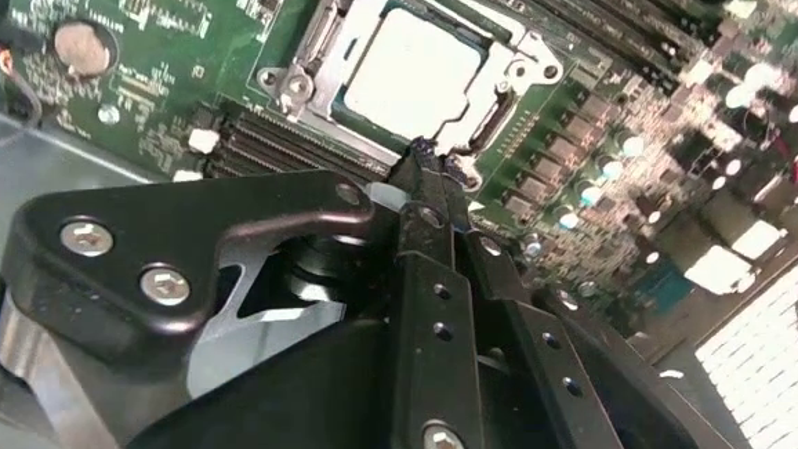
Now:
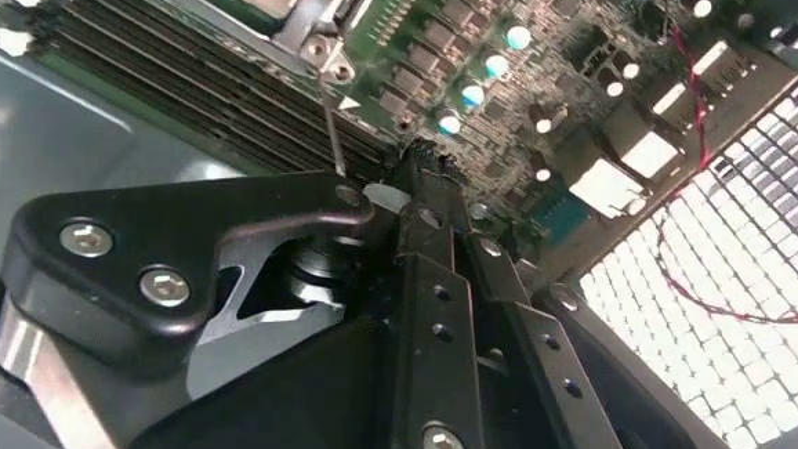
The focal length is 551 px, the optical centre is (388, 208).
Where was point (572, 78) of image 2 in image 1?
[675, 172]
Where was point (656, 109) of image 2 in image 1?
[757, 197]
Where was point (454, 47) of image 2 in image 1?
[574, 156]
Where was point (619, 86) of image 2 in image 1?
[722, 179]
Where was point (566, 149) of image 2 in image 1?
[669, 231]
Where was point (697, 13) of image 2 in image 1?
[793, 118]
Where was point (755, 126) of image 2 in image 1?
out of view
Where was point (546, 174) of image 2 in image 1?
[655, 256]
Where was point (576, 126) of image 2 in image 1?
[678, 211]
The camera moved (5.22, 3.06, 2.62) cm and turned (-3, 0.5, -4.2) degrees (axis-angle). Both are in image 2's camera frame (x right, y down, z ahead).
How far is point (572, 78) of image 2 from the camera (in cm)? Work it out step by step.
Match in image 1: (675, 172)
Lens distortion: small
Corrected for the turn = (675, 172) rotated by (3, -0.5, 4.2) degrees = (673, 164)
Parallax in x = 673 - 572 = 101 px
Pixels from centre = 673 - 388 = 285 px
Depth = (focal length × move right - pixels from centre × move ahead) / parallax = (551 × 5.22 - 285 × 2.62) / 101 = (2876.22 - 746.7) / 101 = 2129.52 / 101 = 21.1 cm
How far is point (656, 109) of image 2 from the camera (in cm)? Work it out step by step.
Match in image 1: (757, 197)
Lens distortion: small
Corrected for the turn = (757, 197) rotated by (3, -0.5, 4.2) degrees = (751, 195)
Parallax in x = 751 - 656 = 95 px
Pixels from centre = 751 - 388 = 363 px
Depth = (focal length × move right - pixels from centre × move ahead) / parallax = (551 × 5.22 - 363 × 2.62) / 95 = (2876.22 - 951.06) / 95 = 1925.16 / 95 = 20.3 cm
